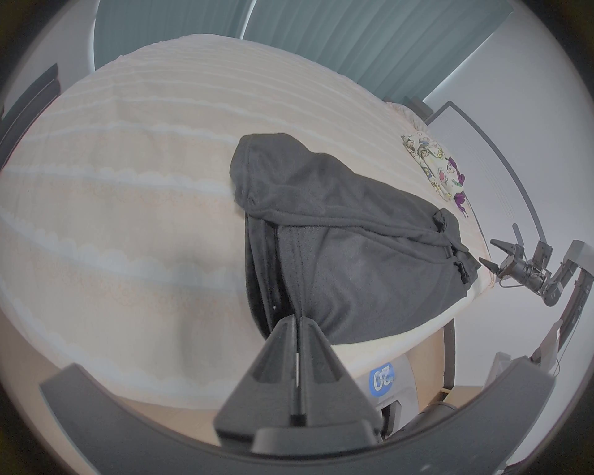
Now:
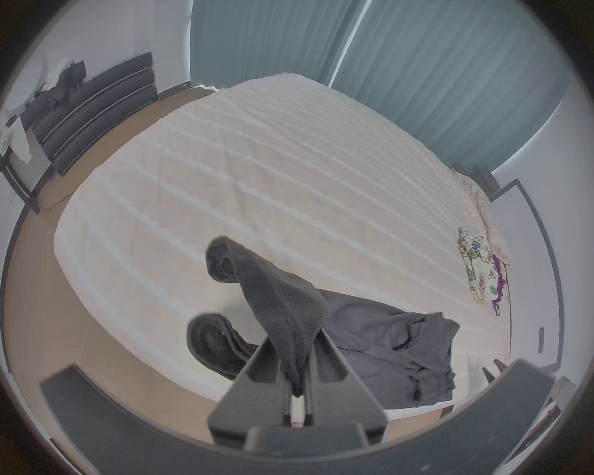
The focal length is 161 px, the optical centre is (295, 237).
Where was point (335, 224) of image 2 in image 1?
[244, 105]
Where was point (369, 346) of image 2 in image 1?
[338, 222]
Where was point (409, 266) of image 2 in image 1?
[356, 147]
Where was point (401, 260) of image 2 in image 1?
[343, 140]
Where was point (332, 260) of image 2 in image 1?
[244, 131]
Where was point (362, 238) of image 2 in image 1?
[285, 116]
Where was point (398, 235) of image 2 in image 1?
[332, 121]
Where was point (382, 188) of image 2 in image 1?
[302, 89]
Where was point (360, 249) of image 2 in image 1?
[284, 124]
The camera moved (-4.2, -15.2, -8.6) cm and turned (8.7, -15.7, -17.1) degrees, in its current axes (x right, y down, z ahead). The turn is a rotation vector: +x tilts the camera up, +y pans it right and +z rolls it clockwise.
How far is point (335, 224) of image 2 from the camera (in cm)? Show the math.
Match in image 1: (244, 105)
Lens distortion: too large to triangulate
Depth by eye ~ 32.0 cm
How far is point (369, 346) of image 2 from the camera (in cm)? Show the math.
Match in image 1: (338, 222)
Lens distortion: too large to triangulate
Depth by eye ~ 21.8 cm
